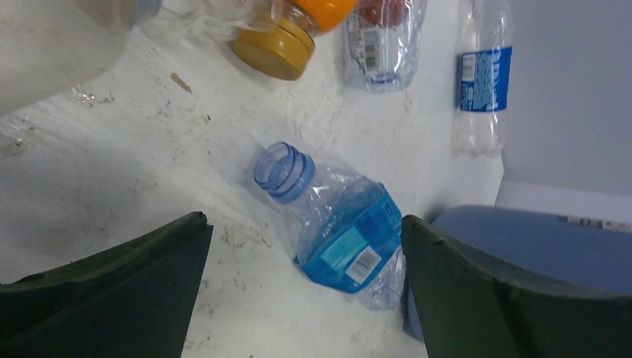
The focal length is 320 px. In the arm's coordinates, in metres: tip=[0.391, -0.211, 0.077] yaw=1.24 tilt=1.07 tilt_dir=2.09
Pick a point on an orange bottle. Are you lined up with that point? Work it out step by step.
Orange bottle: at (277, 50)
Where the gripper would land if it went straight down: (225, 200)
Error right in the picture: about 0.008 m
Error up in the picture: about 0.080 m
Picture right, in the arm's axes = (cos(yaw), sin(yaw)) = (cos(1.24), sin(1.24)) = (0.325, 0.946)
Picture up, in the arm's axes = (-sin(yaw), cos(yaw)) = (-0.946, 0.325)
Move = error right * picture right + error up * picture up = 0.008 * (0.325, 0.946) + 0.080 * (-0.946, 0.325) = (-0.073, 0.034) m
Target = tip + move = (0.391, -0.211) + (-0.073, 0.034) = (0.318, -0.177) m
Distance to move = sqrt((-0.073)^2 + 0.034^2) = 0.081 m
Lined up (within 0.02 m)? 0.081 >= 0.02, so no
